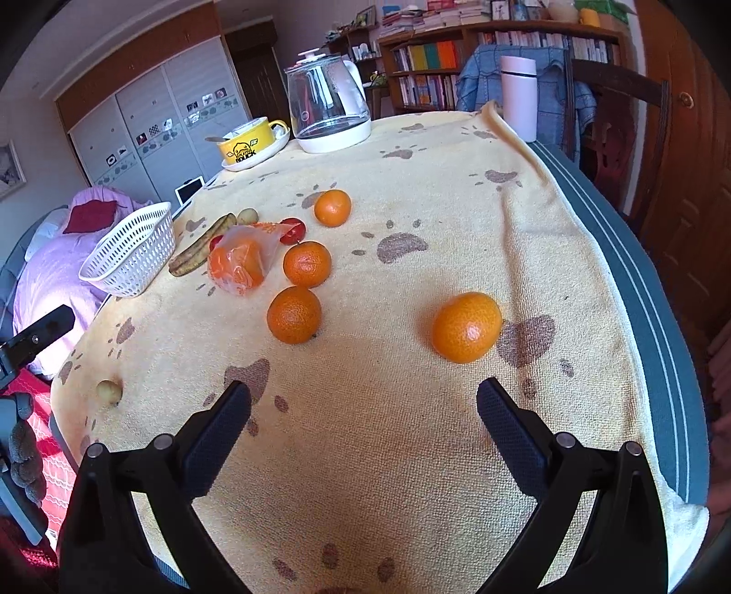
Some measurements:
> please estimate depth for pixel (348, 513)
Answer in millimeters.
Approximately 111 mm.
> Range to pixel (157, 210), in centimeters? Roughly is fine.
35 cm, roughly.
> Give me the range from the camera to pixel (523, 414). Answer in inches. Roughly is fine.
Depth: 3 in.
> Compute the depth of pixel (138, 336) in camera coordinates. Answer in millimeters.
Pixel (138, 336) sits about 247 mm away.
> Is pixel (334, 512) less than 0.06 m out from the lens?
No.
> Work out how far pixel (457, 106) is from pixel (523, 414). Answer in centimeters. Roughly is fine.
That's roughly 140 cm.
